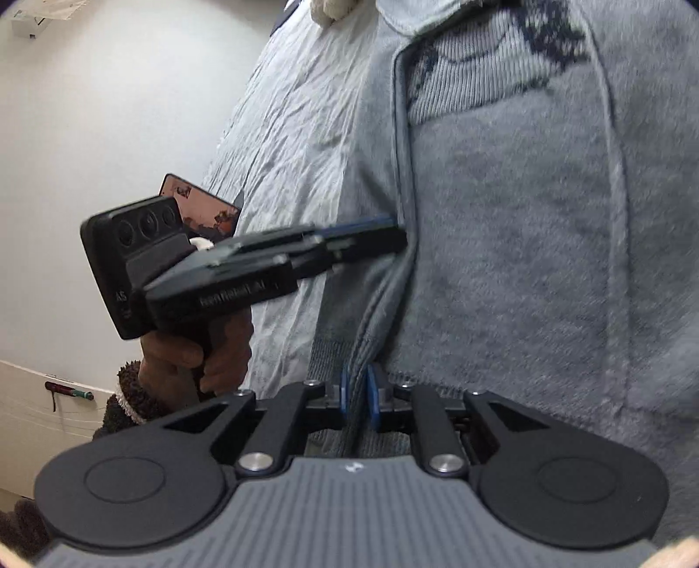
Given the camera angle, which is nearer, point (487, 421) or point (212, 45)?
point (487, 421)

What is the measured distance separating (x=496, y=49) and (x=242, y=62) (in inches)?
84.56

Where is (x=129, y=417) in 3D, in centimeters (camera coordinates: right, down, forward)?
(-20.1, 11.6, 22.6)

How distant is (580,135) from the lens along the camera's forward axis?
4.50 inches

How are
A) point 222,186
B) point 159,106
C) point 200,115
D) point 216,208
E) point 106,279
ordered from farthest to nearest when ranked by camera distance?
point 200,115 > point 159,106 > point 222,186 > point 216,208 > point 106,279

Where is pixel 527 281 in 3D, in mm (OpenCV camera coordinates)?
(79, -4, 131)

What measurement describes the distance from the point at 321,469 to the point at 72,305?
180.3 centimetres

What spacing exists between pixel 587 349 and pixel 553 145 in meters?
0.099

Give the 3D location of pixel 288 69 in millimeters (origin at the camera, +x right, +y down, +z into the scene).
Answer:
(-134, -469, 567)

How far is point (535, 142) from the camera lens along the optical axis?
0.444ft

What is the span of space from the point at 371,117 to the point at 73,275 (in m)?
1.660

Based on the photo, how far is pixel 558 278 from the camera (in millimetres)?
119

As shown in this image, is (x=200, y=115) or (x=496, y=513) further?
(x=200, y=115)

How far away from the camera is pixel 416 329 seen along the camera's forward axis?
175mm

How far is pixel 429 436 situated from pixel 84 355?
1.935 m

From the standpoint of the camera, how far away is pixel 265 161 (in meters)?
0.473

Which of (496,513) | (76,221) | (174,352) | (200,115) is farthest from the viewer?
(200,115)

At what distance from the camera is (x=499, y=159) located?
0.152m

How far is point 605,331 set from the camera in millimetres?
98

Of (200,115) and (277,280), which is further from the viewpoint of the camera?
(200,115)

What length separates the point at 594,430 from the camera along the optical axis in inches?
3.55

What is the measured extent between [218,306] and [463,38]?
259 mm

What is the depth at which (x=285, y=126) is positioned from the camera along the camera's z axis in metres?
0.449
